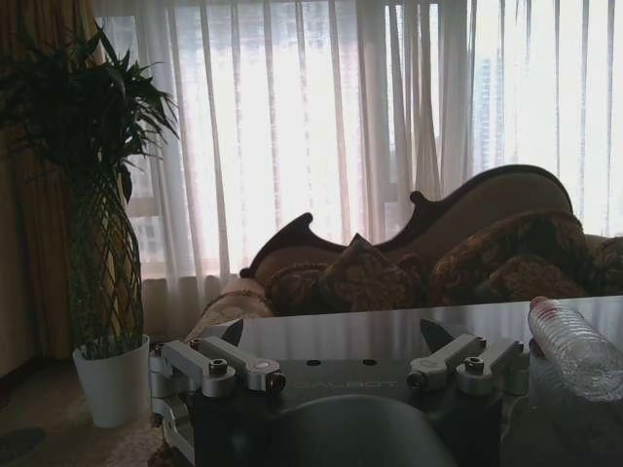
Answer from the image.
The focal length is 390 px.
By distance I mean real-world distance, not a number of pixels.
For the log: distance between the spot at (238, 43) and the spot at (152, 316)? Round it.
about 179 cm
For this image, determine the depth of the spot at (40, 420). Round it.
about 176 cm
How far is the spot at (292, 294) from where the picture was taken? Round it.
about 159 cm
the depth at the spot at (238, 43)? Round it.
about 227 cm
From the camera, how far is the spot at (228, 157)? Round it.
about 236 cm
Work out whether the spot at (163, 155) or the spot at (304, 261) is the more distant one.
the spot at (163, 155)
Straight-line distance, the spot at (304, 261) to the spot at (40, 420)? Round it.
about 143 cm
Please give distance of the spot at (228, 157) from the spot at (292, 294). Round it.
about 115 cm
